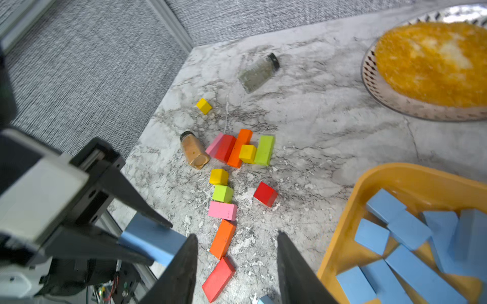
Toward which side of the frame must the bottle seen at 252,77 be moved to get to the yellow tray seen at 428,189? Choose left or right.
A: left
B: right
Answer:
B
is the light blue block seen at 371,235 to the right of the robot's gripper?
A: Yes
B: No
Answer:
A
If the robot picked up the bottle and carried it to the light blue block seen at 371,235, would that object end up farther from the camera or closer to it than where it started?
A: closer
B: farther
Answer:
A
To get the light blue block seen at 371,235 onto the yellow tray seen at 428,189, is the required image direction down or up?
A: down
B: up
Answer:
B
